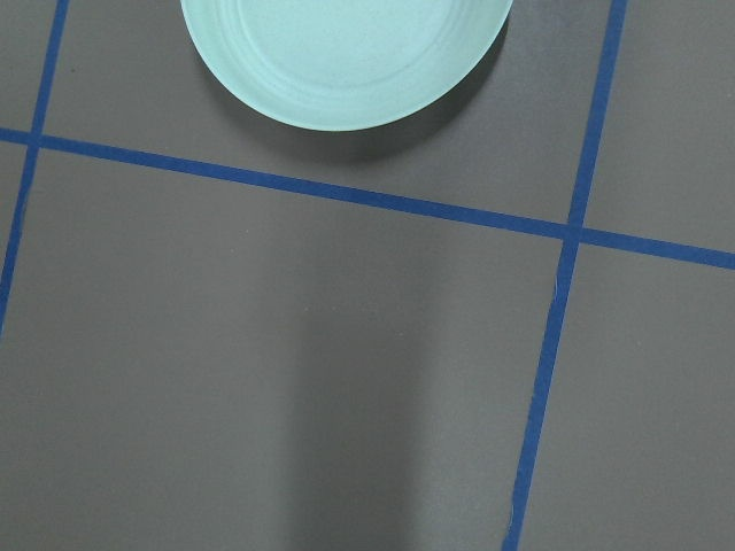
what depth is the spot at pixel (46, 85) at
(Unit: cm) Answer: It's about 41.0 centimetres away.
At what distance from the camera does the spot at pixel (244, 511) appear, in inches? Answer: Roughly 15.1 inches from the viewpoint.
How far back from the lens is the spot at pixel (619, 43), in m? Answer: It's about 0.350 metres away.
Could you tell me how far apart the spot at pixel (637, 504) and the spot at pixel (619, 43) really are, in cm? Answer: Around 30.4 centimetres, point to point.
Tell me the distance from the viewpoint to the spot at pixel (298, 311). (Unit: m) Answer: 0.379 metres or so.
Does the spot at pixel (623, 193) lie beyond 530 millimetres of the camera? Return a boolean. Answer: False
